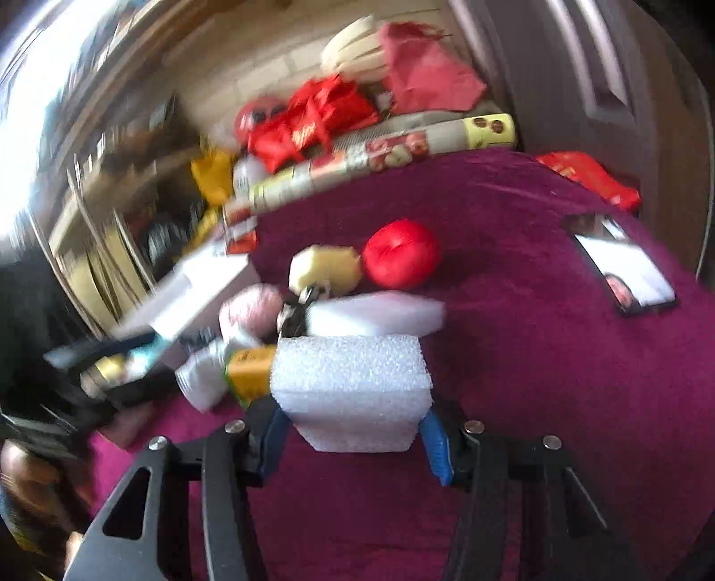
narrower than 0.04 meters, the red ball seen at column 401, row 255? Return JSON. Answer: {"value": false}
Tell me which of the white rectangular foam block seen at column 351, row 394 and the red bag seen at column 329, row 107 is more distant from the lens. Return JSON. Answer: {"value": "red bag"}
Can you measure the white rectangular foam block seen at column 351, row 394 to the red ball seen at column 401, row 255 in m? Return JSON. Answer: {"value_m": 0.154}
